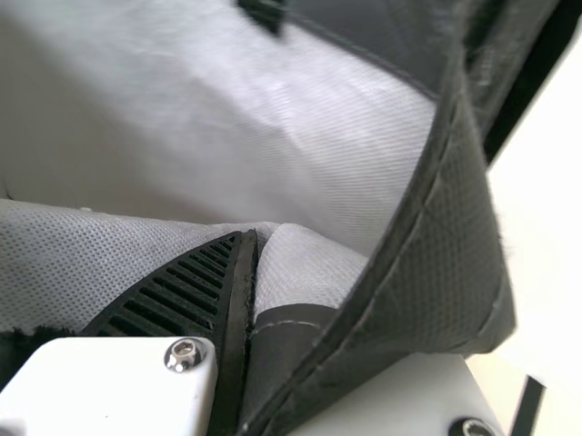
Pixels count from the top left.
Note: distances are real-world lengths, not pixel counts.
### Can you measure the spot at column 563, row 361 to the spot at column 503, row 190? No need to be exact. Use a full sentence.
The distance from the spot at column 563, row 361 to the spot at column 503, row 190 is 207 mm.

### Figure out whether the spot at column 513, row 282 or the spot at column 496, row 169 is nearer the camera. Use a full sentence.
Of the spot at column 496, row 169 and the spot at column 513, row 282, the lower depth value goes to the spot at column 496, row 169.

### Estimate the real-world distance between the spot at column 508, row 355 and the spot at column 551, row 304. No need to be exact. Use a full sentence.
From the spot at column 508, row 355 to the spot at column 551, row 304 it is 104 mm.

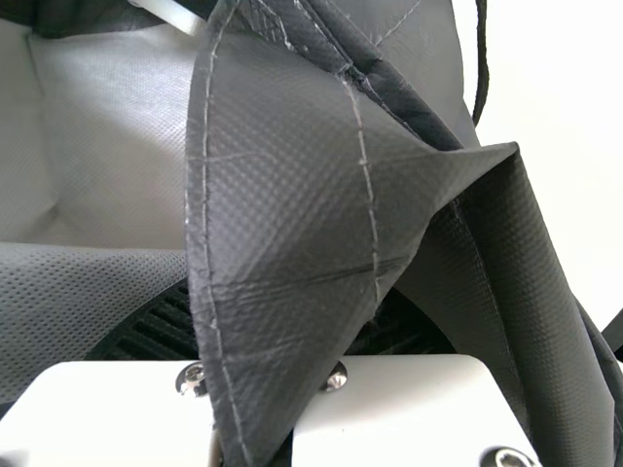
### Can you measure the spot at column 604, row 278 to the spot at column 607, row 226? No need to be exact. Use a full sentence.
The distance from the spot at column 604, row 278 to the spot at column 607, row 226 is 49 mm.

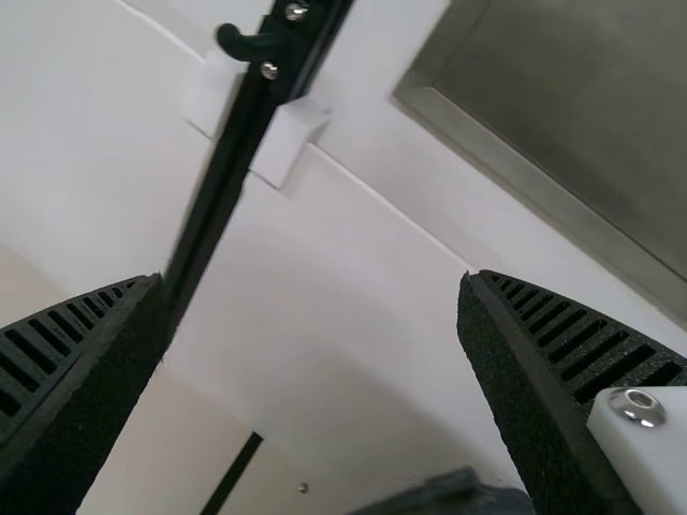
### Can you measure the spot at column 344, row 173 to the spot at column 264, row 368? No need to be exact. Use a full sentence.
The distance from the spot at column 344, row 173 to the spot at column 264, row 368 is 268 mm.

